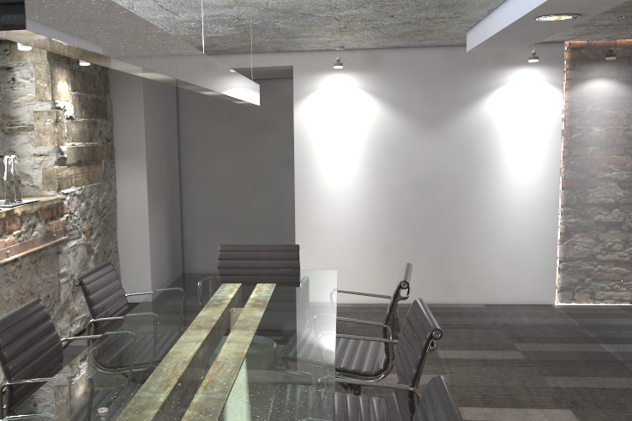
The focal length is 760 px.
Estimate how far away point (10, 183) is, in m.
4.675
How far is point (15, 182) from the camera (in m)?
4.765
